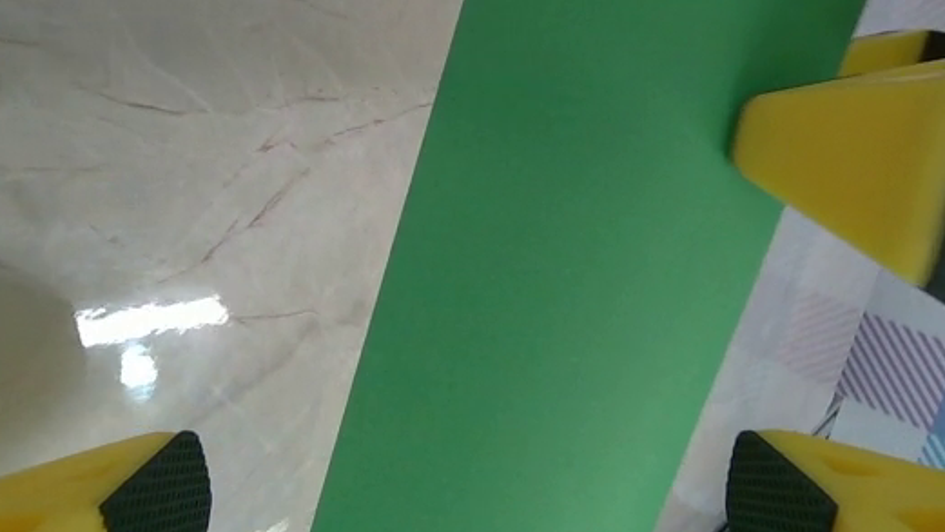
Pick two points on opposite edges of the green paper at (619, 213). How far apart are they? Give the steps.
Physical span ≈ 7.4 cm
Edge pixels: (421, 155), (762, 256)
Apparent span = √((762 − 421)² + (256 − 155)²) = 356 px
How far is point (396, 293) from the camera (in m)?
0.14
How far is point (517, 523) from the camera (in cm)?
14.6
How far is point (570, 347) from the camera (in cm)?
13.8
